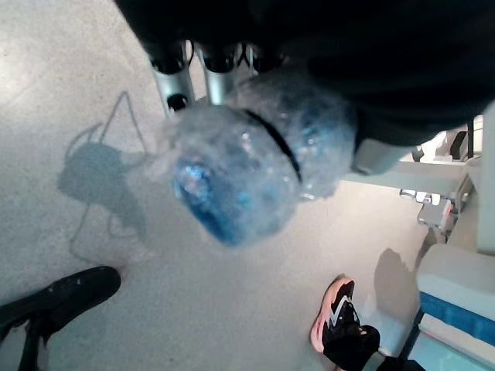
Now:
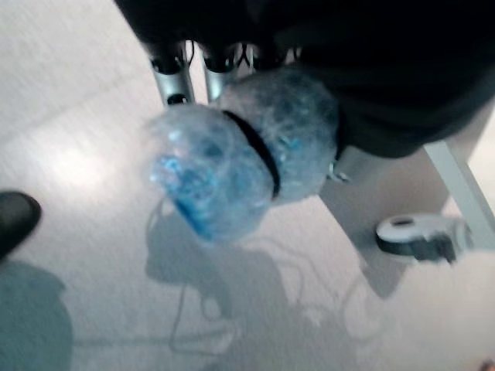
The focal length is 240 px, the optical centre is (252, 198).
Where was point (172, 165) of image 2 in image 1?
moved
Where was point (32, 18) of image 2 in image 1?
out of view
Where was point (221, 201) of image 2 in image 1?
moved
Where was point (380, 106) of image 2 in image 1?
on the gripper
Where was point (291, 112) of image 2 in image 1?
moved
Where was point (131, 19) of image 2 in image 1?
on the gripper
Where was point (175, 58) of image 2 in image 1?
on the gripper
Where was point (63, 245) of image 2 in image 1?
out of view
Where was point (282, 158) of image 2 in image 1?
moved
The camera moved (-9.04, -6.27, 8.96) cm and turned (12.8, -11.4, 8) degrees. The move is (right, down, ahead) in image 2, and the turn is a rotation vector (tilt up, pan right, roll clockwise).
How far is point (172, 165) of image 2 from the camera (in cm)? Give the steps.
In image 1: it moved, so can't triangulate
Estimated depth ~ 6.5 cm
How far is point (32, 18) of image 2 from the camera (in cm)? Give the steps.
In image 1: out of view, so can't triangulate
Estimated depth ~ 33.5 cm
